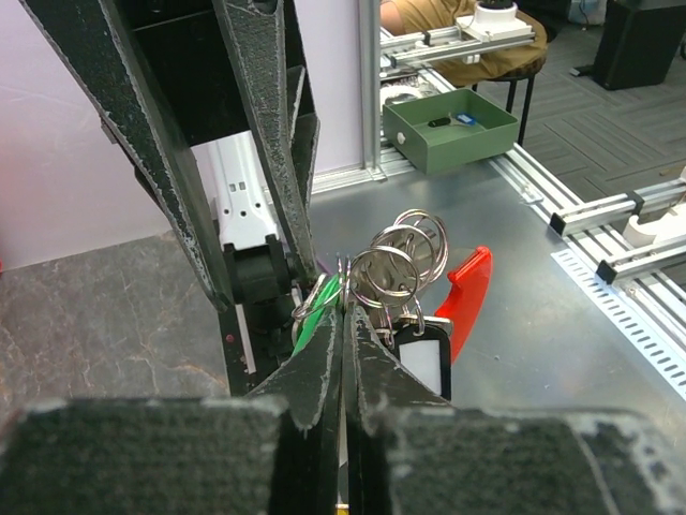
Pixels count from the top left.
- closer one (the spot at pixel <222, 291>, the spot at pixel <506, 75>): The spot at pixel <222, 291>
- 3D distance between the spot at pixel <466, 150> and the spot at pixel <134, 268>: 59.7 centimeters
- depth to the spot at pixel <466, 150>: 83.4 centimeters
